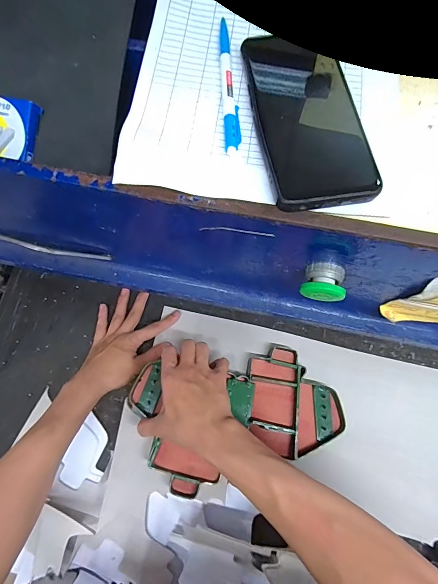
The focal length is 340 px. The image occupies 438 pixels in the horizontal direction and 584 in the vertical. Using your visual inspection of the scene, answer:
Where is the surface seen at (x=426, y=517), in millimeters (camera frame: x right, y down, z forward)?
(285, 310, 468)

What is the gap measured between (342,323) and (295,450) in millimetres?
186

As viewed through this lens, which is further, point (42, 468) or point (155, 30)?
point (42, 468)

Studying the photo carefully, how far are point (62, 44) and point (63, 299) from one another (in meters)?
0.373

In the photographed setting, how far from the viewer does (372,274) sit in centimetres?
31.4

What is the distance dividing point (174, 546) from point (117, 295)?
370mm

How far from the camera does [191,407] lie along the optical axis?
1.293 ft

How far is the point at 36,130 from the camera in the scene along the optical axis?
12.16 inches

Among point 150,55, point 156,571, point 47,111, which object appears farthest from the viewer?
point 156,571

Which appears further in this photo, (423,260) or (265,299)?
(265,299)

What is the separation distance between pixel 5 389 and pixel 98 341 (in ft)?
0.565

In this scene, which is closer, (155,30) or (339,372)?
(155,30)

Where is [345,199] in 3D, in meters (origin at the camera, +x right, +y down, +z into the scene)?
(0.088, -0.065, 0.239)

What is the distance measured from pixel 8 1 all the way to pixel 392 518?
2.432ft

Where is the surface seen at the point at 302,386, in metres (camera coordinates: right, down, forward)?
(0.123, 0.139, 0.500)

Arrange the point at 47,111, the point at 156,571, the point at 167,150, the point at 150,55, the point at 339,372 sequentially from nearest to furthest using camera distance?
the point at 167,150, the point at 150,55, the point at 47,111, the point at 156,571, the point at 339,372

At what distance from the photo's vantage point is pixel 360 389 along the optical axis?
546 millimetres

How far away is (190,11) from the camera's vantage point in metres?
0.302

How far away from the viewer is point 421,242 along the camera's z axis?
23.7 cm

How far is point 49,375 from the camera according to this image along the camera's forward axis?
53.8cm

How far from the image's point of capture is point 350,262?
0.307 metres

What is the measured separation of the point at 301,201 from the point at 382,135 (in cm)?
10.0

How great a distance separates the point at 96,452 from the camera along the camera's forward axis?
502 millimetres
